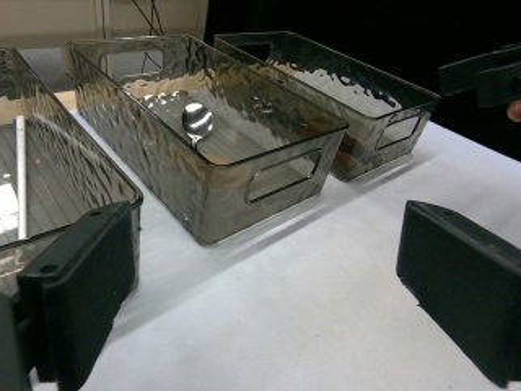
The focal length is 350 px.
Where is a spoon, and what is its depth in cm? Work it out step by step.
Location: (197, 116)
Opposite edges: (185, 112), (206, 134)
Span in pixels = sqrt((206 - 185)^2 + (134 - 112)^2) = 30 px
Actual span ≈ 3.4 cm
Distance from the camera = focal length * actual span / span in pixels = 350 * 3.4 / 30 = 39.7 cm
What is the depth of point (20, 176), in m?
0.289
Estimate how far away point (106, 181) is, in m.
0.229
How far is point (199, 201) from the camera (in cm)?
25.4
